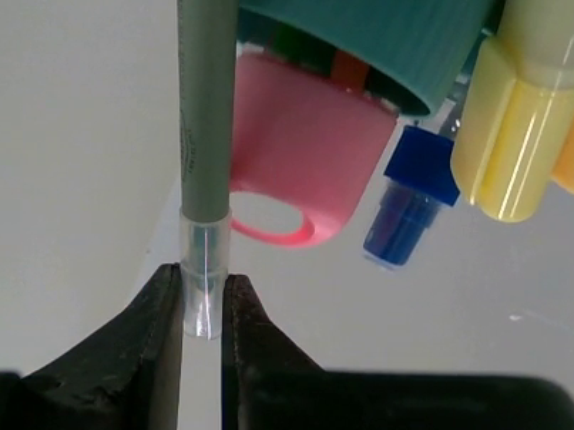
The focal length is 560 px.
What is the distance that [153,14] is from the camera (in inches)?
13.02

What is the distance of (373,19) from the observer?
0.105m

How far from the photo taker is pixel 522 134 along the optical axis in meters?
0.126

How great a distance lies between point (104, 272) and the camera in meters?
0.400

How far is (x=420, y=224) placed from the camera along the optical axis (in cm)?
16.4

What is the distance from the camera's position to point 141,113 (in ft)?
1.181

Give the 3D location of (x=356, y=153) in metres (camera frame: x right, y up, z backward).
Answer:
(0.015, 0.013, -0.124)

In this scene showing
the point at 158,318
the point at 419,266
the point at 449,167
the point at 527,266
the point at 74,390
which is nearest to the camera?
the point at 74,390

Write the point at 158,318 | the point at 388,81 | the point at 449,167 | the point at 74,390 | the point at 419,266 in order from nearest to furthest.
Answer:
the point at 74,390, the point at 158,318, the point at 388,81, the point at 449,167, the point at 419,266

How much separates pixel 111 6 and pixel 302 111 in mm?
230

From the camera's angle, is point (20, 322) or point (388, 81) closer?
point (388, 81)

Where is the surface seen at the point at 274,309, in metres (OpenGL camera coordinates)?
(-0.010, -0.066, -0.390)

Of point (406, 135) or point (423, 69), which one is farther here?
point (406, 135)

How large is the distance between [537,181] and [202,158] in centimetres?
7.7

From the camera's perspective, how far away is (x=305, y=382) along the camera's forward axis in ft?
0.110

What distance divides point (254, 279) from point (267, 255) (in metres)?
0.020

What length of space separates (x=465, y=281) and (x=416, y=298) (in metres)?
0.030

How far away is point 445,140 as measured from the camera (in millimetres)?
158

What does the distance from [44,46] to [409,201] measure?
211 mm

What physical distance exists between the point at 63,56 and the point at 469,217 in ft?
0.818

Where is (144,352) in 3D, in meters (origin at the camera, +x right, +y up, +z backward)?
(-0.022, -0.021, -0.085)

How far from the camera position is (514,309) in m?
0.333

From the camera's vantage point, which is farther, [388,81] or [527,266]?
[527,266]
